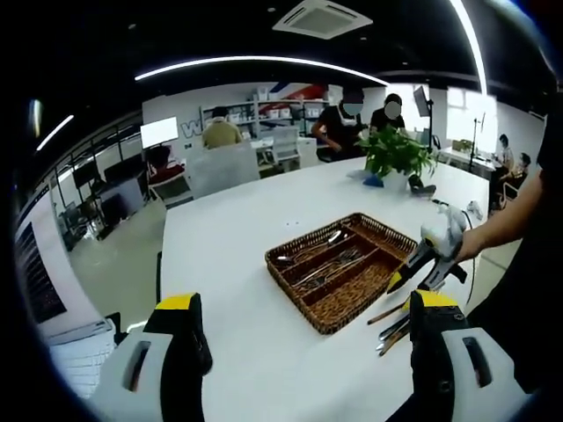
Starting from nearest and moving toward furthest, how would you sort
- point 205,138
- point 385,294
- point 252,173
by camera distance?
1. point 385,294
2. point 252,173
3. point 205,138

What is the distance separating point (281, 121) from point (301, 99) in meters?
0.99

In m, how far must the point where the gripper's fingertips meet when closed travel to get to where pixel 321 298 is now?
0.28

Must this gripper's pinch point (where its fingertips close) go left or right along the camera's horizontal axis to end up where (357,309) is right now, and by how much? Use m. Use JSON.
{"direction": "right", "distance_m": 0.114}

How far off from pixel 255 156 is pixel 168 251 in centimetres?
82.5

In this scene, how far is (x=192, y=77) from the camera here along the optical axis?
10.092ft

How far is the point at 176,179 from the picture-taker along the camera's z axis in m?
1.50

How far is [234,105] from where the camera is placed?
4232 millimetres

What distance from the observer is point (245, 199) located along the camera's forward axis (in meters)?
0.90

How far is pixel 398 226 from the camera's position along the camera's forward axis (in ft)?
1.97

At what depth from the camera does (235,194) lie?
0.96m

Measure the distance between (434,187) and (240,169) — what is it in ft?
3.64

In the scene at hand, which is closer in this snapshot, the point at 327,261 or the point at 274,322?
the point at 274,322

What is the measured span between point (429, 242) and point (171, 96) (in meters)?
5.73

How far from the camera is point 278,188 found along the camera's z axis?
990 mm

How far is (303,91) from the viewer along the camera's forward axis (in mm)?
4833

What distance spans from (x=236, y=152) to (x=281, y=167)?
2025 millimetres

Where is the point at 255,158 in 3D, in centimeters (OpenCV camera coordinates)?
(-29.3, -38.2, 116.1)

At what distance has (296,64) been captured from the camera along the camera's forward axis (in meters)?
3.94

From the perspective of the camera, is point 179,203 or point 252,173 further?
point 179,203

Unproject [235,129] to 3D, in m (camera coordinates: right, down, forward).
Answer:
(-0.814, -1.094, 2.060)

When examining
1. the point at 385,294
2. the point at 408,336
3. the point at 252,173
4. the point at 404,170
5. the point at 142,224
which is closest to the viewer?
the point at 408,336

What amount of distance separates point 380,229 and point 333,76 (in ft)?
20.80

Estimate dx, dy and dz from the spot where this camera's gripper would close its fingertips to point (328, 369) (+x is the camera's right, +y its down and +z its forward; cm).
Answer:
(5.1, 21.0, 11.2)

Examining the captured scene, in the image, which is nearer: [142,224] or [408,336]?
[408,336]

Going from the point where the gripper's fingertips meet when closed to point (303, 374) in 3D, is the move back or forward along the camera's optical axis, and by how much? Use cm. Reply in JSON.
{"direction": "forward", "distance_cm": 10.6}

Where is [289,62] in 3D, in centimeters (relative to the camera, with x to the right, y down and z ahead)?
(-28.2, -420.0, 380.0)
